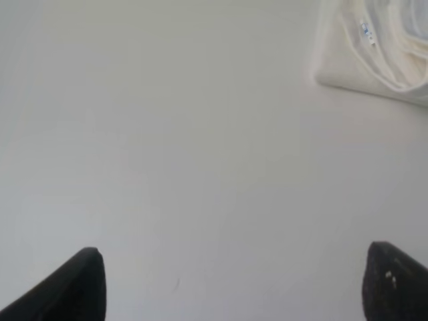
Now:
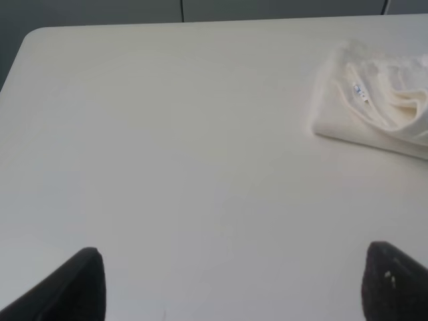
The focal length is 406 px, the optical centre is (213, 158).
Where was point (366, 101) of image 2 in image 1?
[373, 45]
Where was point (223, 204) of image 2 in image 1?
[226, 173]
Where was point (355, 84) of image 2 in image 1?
[362, 22]
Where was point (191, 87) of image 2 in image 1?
[183, 32]
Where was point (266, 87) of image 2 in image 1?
[265, 27]
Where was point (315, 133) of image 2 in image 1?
[319, 82]
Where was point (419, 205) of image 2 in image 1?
[421, 161]
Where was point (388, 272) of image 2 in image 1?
on the gripper
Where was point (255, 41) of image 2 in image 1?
out of view
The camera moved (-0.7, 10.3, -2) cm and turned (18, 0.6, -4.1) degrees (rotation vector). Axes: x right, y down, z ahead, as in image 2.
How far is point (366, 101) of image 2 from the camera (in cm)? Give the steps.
Match in image 1: (373, 45)
Lens distortion: small
With the camera's turn undone = (373, 45) rotated by (-18, -0.6, 4.1) degrees = (366, 186)
Shift in y = 186 - 101 = 85 px
Pixels from centre = 186 - 158 = 28 px
Depth = (focal length * move down - pixels from centre * move ahead) / shift = (406 * 10.3 - 28 * (-2)) / 85 = (4181.8 - (-56)) / 85 = 4237.8 / 85 = 49.9 cm
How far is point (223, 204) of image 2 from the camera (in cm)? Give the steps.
Match in image 1: (226, 173)
Lens distortion: small
With the camera's turn undone = (226, 173) rotated by (-18, -0.6, 4.1) degrees = (216, 307)
Shift in y = 307 - 204 = 103 px
Pixels from centre = 307 - 158 = 149 px
Depth = (focal length * move down - pixels from centre * move ahead) / shift = (406 * 10.3 - 149 * (-2)) / 103 = (4181.8 - (-298)) / 103 = 4479.8 / 103 = 43.5 cm
